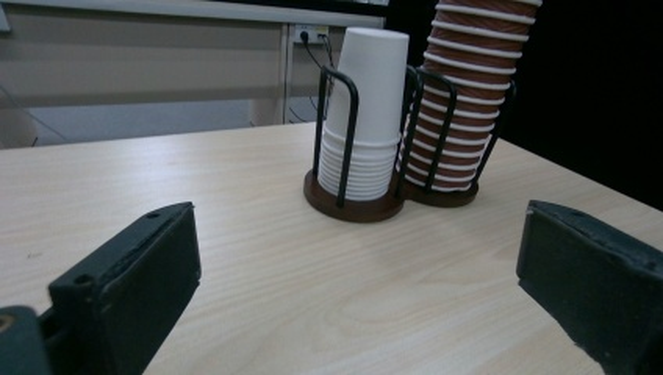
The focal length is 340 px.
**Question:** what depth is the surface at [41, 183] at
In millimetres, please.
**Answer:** Approximately 314 mm.

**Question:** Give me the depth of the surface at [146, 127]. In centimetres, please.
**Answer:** About 195.8 cm from the camera.

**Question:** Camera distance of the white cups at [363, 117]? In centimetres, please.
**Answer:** Roughly 29.3 cm from the viewpoint.

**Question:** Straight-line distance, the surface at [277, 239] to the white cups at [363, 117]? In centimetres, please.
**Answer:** ~12.7 cm

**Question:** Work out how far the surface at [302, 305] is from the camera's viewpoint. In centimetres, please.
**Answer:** Maybe 23.0 cm.

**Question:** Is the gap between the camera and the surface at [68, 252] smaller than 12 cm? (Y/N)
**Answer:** N

